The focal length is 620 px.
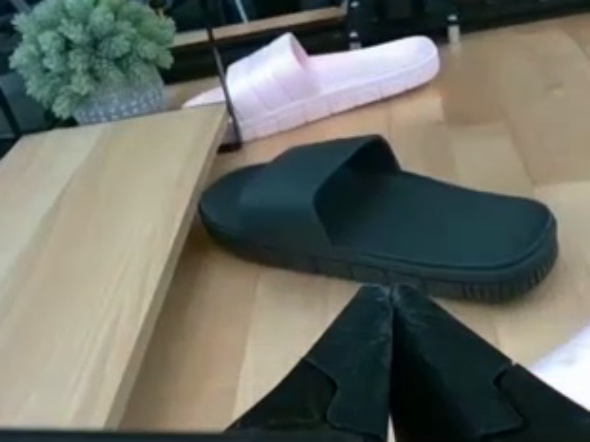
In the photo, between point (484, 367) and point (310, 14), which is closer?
point (484, 367)

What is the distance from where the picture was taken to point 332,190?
375mm

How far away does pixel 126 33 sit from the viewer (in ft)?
1.859

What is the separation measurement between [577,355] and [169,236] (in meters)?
0.268

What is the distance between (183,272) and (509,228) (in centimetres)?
22.1

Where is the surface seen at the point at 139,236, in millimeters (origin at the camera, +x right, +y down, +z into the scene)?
(-100, 10, 404)

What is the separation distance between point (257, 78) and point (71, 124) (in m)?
0.186

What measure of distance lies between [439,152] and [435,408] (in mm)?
428

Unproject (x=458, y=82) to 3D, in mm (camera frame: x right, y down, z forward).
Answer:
(155, -132, 572)

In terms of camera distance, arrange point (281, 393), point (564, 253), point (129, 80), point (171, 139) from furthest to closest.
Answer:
point (129, 80), point (171, 139), point (564, 253), point (281, 393)

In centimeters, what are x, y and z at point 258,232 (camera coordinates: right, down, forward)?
(-2.2, 0.7, 39.8)

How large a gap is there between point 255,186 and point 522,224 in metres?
0.168

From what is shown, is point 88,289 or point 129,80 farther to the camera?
point 129,80

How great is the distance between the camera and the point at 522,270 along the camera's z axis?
1.065 ft

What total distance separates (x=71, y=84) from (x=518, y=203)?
410 mm

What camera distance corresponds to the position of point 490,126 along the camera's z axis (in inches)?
19.54

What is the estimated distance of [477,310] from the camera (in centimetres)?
34.2

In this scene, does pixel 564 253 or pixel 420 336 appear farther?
pixel 564 253

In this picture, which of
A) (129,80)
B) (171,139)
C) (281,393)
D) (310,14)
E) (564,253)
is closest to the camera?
(281,393)

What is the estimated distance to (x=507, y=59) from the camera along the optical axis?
1.929 feet

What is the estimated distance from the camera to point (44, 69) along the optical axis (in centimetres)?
56.9

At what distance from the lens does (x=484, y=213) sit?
364 mm

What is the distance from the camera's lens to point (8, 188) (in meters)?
0.494
